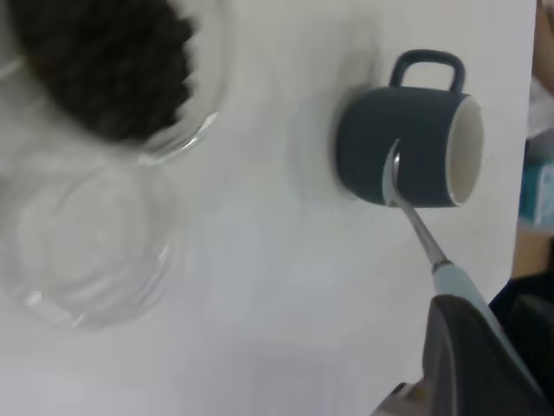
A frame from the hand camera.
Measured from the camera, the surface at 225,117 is 31.6 cm away.
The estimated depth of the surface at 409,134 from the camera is 36.7 cm.
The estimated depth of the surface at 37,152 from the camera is 22.8 cm.
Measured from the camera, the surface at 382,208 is 49.5 cm away.
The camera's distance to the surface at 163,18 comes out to 18.5 cm.
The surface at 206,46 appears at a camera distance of 29.8 cm.
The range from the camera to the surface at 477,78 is 65.4 cm.
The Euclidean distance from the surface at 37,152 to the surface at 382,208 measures 33.2 cm.
